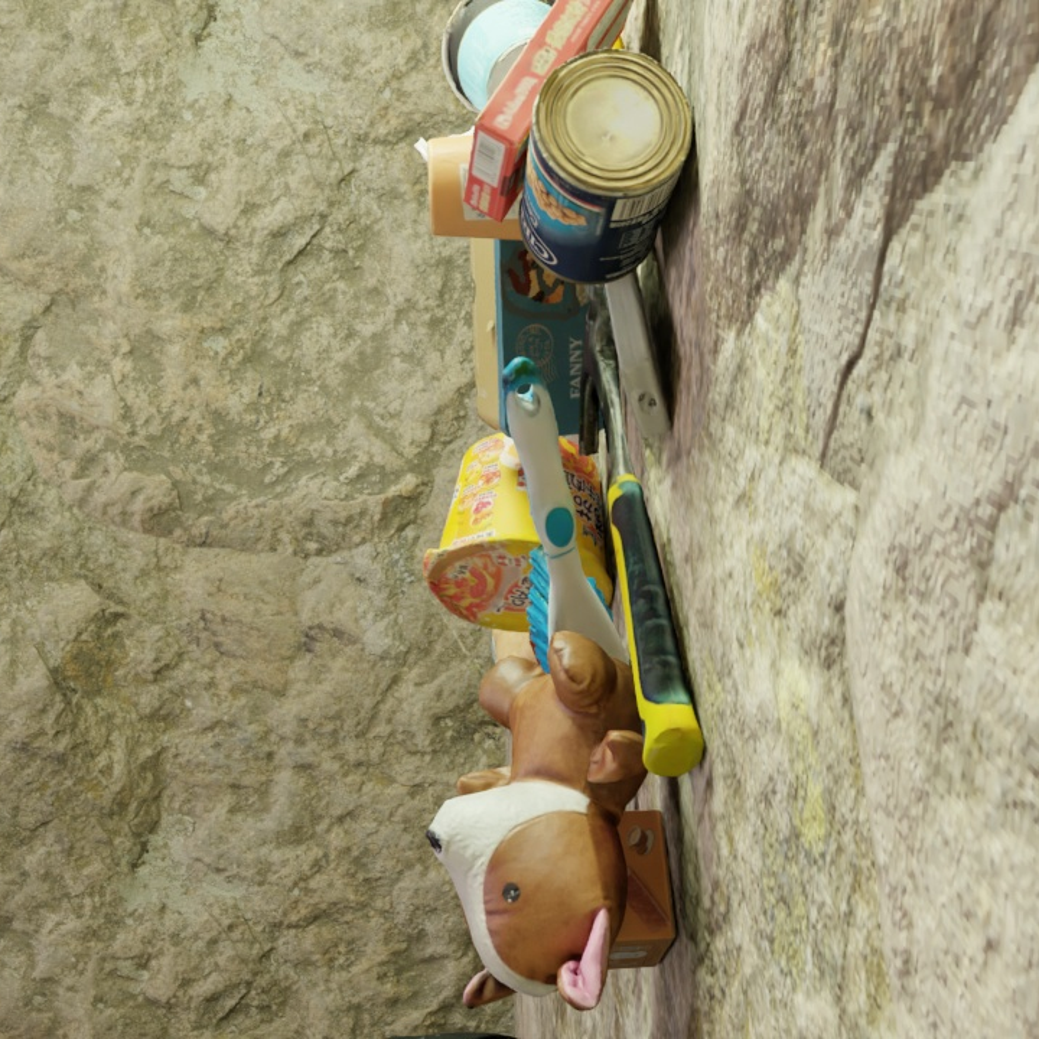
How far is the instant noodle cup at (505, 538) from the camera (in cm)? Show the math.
Edge pixels: (500, 432), (500, 629)
Actual size: about 14.9 cm
Size in pixels = 629 - 432 = 197 px
Focal length: about 1320 px
Depth = focal length * actual size / size in pixels = 1320 * 14.9 / 197 = 99.8 cm
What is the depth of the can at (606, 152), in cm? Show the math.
Edge pixels: (606, 50), (606, 282)
Actual size: about 11.5 cm
Size in pixels = 282 - 50 = 232 px
Depth = focal length * actual size / size in pixels = 1320 * 11.5 / 232 = 65.4 cm
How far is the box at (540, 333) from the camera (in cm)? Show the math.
Edge pixels: (500, 240), (500, 428)
Actual size: about 13.1 cm
Size in pixels = 428 - 240 = 188 px
Depth = focal length * actual size / size in pixels = 1320 * 13.1 / 188 = 92.0 cm
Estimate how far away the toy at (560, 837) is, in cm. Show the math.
Edge pixels: (558, 632), (500, 1000)
Actual size: about 20.2 cm
Size in pixels = sqrt((558 - 500)^2 + (1000 - 632)^2) = 373 px
Depth = focal length * actual size / size in pixels = 1320 * 20.2 / 373 = 71.5 cm
